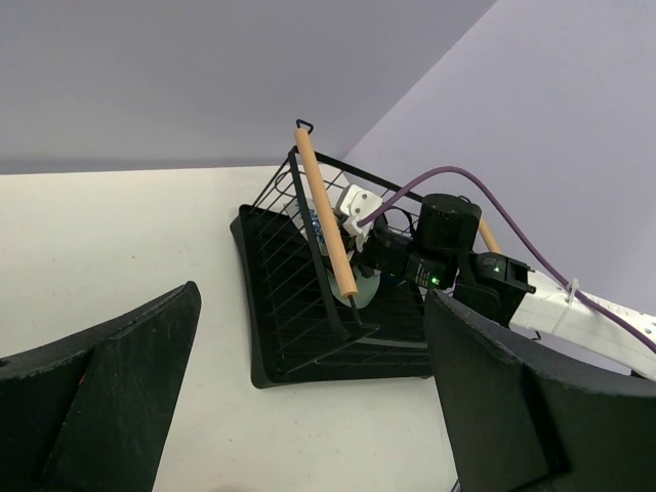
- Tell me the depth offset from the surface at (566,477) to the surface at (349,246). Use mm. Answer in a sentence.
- It's 443 mm farther away.
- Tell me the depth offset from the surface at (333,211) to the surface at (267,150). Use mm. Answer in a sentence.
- It's 340 mm farther away.
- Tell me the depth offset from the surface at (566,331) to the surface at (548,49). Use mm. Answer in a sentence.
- It's 282 mm farther away.
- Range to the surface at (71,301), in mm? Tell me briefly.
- 460 mm.
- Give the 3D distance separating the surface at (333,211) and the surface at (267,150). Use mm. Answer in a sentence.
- I'd say 395 mm.
